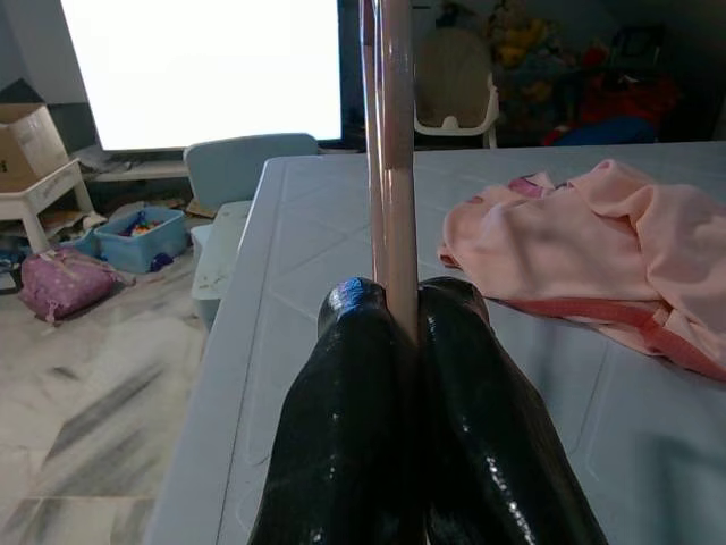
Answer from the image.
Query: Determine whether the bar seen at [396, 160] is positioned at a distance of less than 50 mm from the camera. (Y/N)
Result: N.
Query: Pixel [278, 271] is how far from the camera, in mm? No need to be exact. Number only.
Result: 354
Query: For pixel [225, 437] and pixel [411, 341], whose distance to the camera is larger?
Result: pixel [225, 437]
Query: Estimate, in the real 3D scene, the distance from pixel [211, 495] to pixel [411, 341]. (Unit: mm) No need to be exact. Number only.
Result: 148
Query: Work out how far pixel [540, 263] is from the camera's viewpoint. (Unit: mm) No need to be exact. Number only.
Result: 305
